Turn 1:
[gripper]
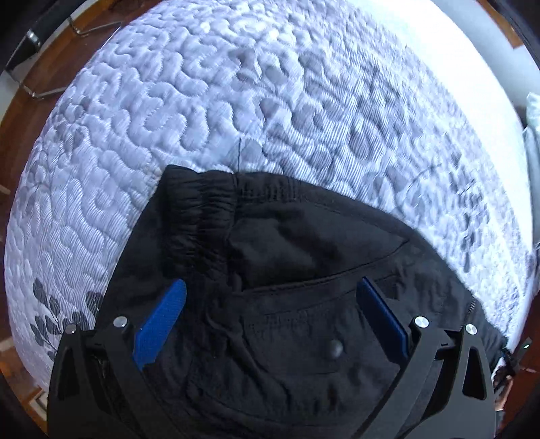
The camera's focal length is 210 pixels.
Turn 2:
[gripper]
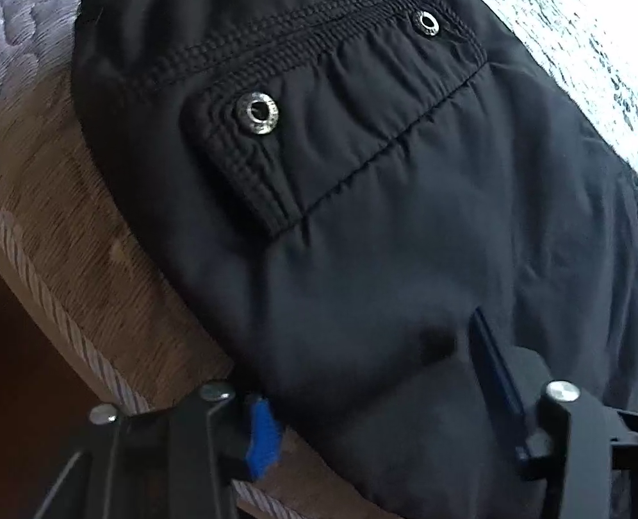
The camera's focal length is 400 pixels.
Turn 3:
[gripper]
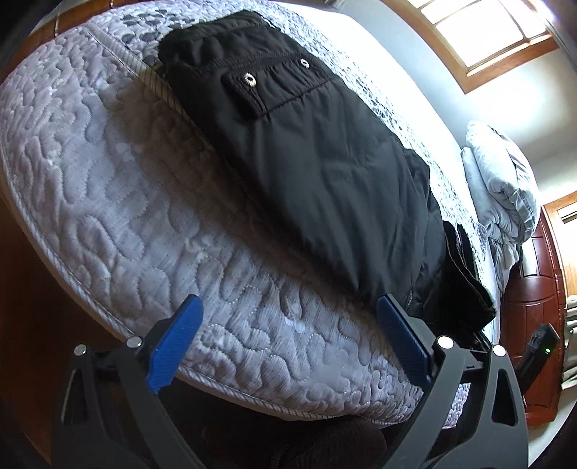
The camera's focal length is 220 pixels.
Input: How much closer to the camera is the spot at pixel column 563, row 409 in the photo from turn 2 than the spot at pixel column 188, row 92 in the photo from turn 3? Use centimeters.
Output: 5.0 cm
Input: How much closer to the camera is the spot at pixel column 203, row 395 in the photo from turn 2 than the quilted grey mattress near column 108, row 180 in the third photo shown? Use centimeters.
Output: 2.5 cm
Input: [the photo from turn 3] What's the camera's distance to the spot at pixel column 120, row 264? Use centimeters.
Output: approx. 10.8 cm
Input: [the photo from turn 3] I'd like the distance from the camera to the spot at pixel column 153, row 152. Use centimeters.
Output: approx. 13.5 cm
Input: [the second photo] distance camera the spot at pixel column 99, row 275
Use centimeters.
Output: approx. 11.9 cm
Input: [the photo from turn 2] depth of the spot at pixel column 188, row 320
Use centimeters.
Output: approx. 12.9 cm
